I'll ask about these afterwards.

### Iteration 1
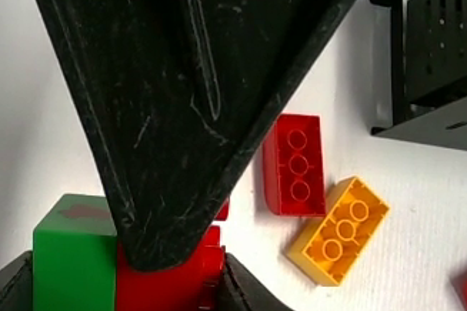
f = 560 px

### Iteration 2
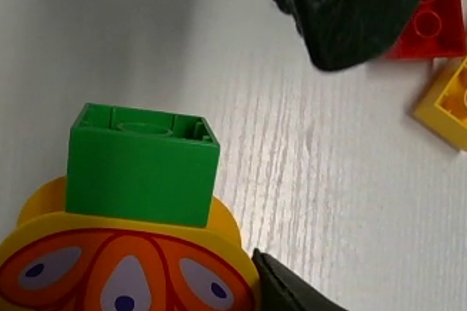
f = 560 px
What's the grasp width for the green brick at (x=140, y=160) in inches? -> 1.2 in
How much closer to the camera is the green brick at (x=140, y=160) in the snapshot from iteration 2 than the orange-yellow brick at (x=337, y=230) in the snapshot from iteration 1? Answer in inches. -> 8.8 in
